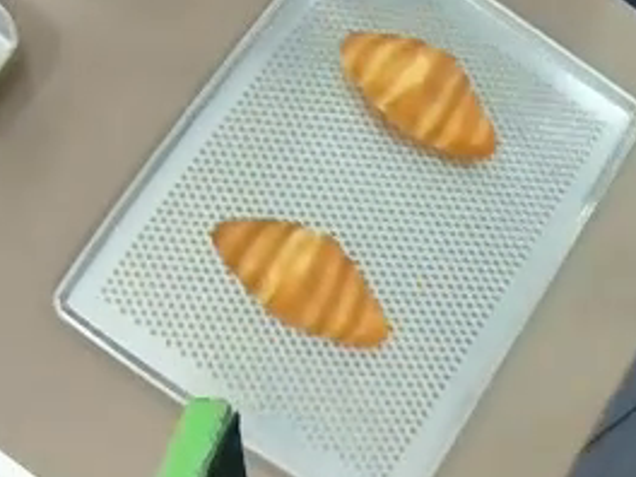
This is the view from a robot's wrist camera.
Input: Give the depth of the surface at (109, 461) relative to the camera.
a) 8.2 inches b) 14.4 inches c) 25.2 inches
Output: c
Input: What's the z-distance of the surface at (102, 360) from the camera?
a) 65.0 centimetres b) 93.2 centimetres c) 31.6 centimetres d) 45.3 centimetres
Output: a
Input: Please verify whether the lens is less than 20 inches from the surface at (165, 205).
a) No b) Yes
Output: a
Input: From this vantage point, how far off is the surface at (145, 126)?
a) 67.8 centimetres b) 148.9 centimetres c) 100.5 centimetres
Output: a
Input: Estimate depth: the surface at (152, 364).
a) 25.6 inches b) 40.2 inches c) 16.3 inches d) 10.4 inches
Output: a
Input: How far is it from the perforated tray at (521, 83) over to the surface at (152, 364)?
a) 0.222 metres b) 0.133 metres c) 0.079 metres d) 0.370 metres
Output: d
